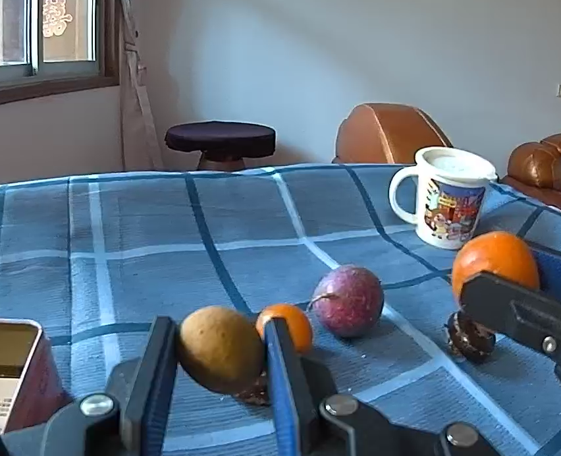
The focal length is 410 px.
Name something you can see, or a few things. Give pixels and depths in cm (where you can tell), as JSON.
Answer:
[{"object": "dark wrinkled fruit", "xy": [469, 341], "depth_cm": 25.0}, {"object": "bench", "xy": [220, 138], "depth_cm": 200.9}, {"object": "round yellow-brown fruit", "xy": [220, 348], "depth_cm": 10.4}, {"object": "round purple passion fruit", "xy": [347, 300], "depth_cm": 26.4}, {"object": "small orange fruit", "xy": [294, 322]}, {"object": "white printed mug", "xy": [446, 205], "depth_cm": 42.0}]

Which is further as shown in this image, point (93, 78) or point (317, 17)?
point (317, 17)

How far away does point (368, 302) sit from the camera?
0.266 m

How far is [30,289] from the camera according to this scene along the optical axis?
0.282m

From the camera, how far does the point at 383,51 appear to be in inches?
89.51

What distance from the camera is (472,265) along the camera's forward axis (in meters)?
0.134

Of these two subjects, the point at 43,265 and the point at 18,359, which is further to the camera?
the point at 43,265

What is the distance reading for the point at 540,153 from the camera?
6.980 feet

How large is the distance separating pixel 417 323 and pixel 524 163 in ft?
8.008

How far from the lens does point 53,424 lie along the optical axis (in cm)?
6.3

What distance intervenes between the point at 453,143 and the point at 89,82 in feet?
7.313

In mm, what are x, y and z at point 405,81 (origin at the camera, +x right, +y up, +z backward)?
(807, 905, -2332)

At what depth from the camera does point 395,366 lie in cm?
25.2

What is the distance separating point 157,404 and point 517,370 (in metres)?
0.273

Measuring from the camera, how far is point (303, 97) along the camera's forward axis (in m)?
2.426

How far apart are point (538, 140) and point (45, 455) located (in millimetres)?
3050

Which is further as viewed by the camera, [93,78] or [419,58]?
[419,58]

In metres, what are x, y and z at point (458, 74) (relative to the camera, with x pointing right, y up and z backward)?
(1.173, 0.965, -2.276)
